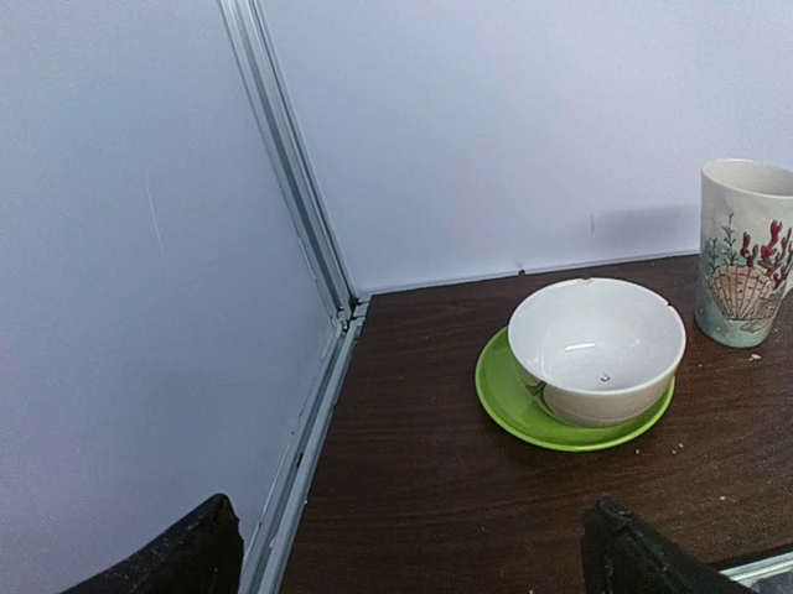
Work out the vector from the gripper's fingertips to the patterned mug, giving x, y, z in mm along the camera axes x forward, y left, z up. (114, -227, 130)
